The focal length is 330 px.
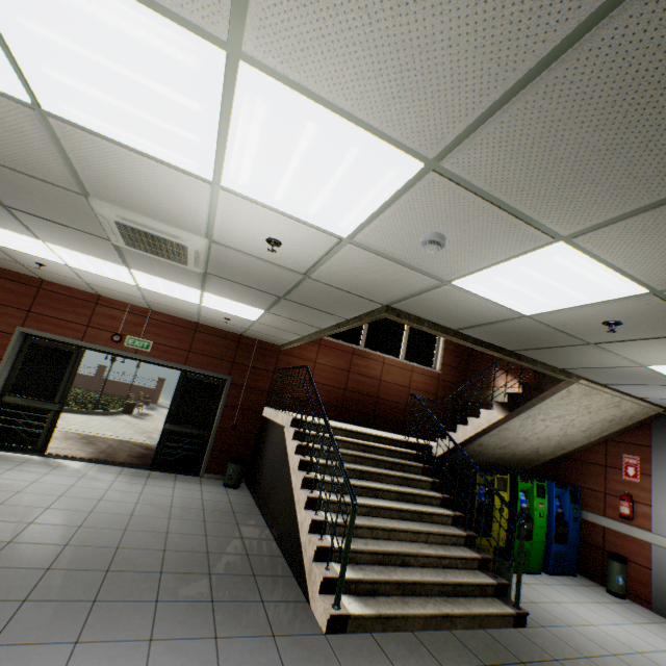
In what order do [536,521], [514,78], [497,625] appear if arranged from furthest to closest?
[536,521]
[497,625]
[514,78]

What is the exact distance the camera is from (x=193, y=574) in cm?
360

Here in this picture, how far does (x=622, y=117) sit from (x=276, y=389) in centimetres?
746

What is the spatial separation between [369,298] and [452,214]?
1.76 meters

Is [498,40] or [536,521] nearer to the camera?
[498,40]

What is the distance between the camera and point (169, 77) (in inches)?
59.7

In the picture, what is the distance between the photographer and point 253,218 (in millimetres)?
2568

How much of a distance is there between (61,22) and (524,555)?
8201 mm

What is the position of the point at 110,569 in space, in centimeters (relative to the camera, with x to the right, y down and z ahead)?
(-225, 240, 337)

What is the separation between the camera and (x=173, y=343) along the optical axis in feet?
24.5

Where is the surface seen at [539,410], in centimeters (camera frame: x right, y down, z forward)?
(355, 133, 572)

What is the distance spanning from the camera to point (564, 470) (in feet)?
23.6

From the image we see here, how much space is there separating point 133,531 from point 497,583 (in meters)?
4.73

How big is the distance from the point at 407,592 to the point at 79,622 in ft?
10.4

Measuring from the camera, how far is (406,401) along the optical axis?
9.66 m

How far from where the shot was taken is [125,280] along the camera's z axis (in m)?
5.34

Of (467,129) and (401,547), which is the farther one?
(401,547)

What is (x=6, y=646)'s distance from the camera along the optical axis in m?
2.28

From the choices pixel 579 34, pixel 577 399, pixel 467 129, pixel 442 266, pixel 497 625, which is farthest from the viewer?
pixel 577 399

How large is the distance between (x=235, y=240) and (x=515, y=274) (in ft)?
7.76

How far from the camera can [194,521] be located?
4945mm

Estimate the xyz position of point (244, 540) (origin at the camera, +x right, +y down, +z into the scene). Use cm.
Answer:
(-125, 292, 469)

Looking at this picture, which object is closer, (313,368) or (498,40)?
(498,40)
